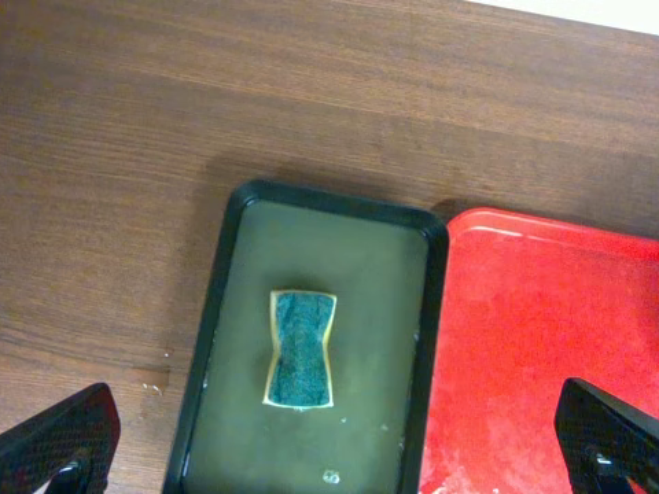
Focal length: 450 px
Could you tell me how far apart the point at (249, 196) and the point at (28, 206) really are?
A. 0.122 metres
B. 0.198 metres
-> B
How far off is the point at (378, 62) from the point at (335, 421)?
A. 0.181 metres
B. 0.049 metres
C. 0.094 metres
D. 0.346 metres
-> D
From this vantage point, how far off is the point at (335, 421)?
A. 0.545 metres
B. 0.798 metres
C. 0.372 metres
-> C
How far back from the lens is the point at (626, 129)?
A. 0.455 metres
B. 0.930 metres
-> A
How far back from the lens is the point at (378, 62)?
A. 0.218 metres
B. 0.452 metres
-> B
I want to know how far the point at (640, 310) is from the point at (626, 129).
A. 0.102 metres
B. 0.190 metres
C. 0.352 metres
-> B
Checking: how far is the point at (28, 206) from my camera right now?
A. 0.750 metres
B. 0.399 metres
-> B
